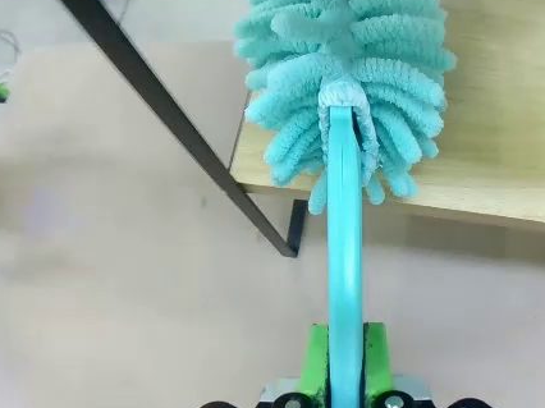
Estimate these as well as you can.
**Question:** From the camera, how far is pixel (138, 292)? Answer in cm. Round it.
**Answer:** 39 cm

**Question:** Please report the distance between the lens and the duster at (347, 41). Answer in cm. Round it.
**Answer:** 13 cm

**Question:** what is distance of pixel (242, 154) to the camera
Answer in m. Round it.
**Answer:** 0.22 m

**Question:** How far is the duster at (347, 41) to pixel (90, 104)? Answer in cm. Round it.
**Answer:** 41 cm

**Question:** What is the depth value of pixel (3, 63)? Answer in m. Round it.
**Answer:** 1.76 m

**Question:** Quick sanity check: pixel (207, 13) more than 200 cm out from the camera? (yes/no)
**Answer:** No

